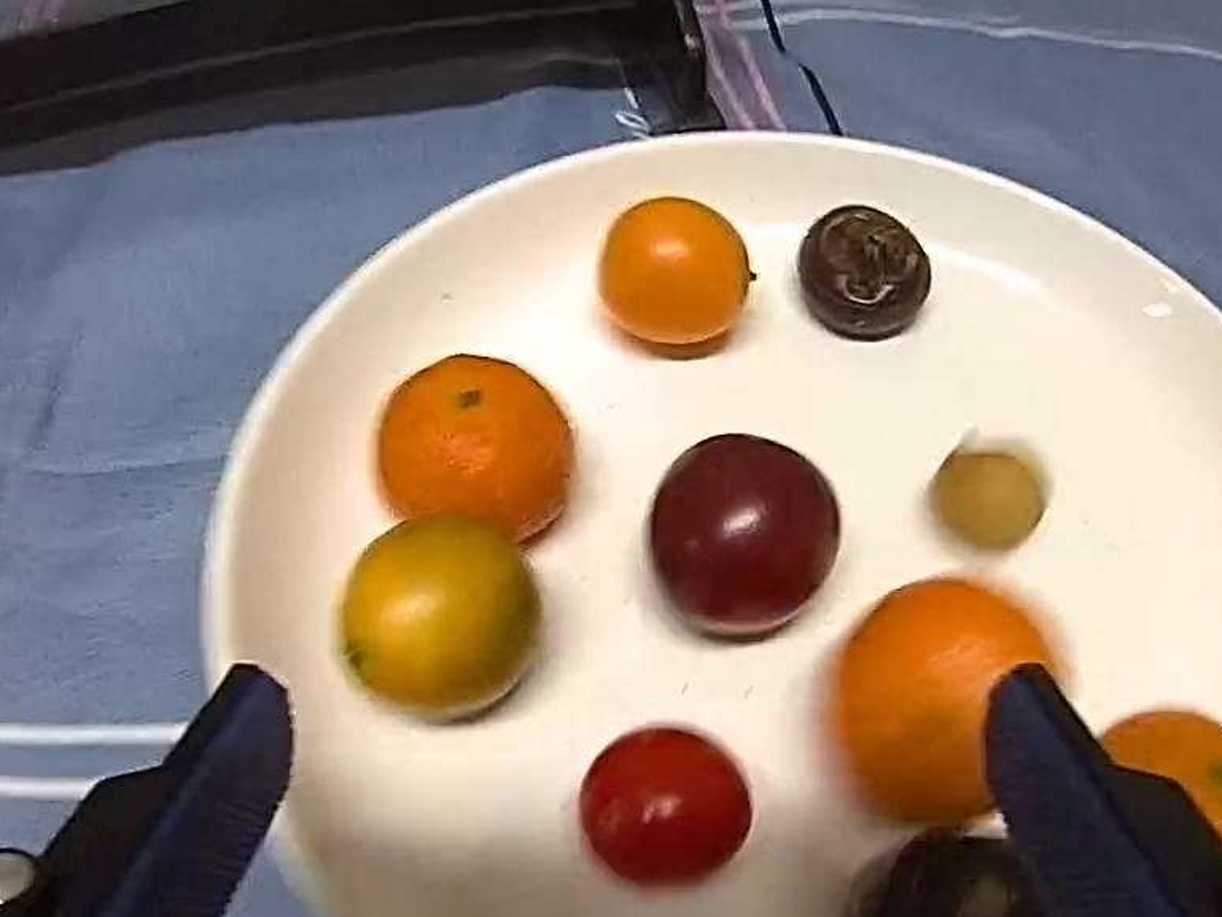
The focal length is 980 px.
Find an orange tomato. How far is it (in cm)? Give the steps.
Position in the image: (677, 268)
Opposite edges: (601, 248), (745, 296)
Span in the image = √((745 − 601)² + (296 − 248)²) = 152 px
True span ≈ 3.8 cm
Depth = focal length × true span ÷ span in the image = 980 × 3.8 ÷ 152 = 24.5 cm
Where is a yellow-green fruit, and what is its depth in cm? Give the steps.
Position in the image: (438, 628)
Opposite edges: (424, 716), (455, 514)
Span in the image = √((455 − 424)² + (716 − 514)²) = 204 px
True span ≈ 3.7 cm
Depth = focal length × true span ÷ span in the image = 980 × 3.7 ÷ 204 = 17.8 cm
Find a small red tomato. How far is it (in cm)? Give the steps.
Position in the image: (667, 807)
Opposite edges: (579, 805), (750, 805)
Span in the image = 750 − 579 = 171 px
True span ≈ 2.8 cm
Depth = focal length × true span ÷ span in the image = 980 × 2.8 ÷ 171 = 16.0 cm
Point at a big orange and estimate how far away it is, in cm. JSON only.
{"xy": [925, 656], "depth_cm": 15.9}
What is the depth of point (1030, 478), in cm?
20.1
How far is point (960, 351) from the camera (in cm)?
25.7
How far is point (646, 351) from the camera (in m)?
0.26
